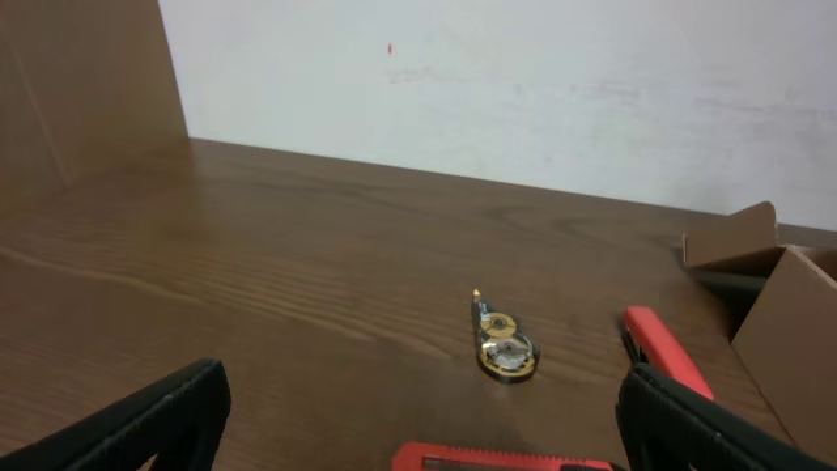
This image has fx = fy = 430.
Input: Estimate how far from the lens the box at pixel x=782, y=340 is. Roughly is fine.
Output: 299mm
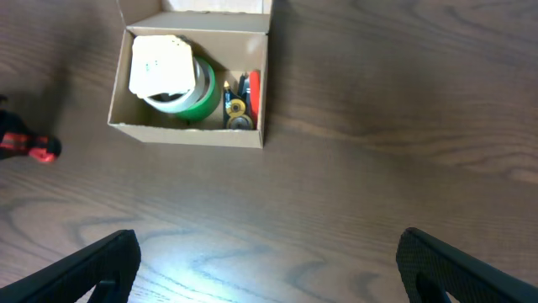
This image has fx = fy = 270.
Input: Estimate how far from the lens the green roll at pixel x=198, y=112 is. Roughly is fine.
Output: 405mm
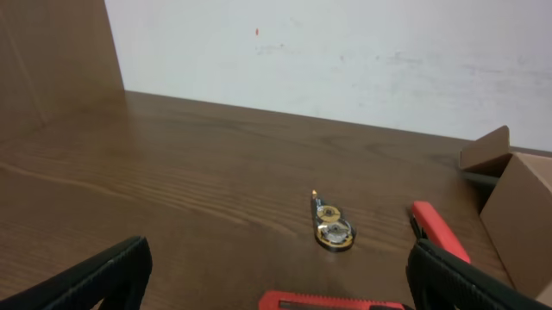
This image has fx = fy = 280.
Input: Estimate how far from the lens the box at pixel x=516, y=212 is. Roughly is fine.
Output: 301mm
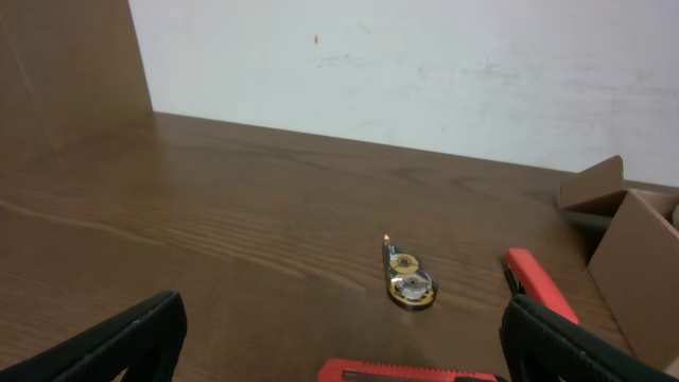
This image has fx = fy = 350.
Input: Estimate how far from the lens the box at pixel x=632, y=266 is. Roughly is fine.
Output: 300mm
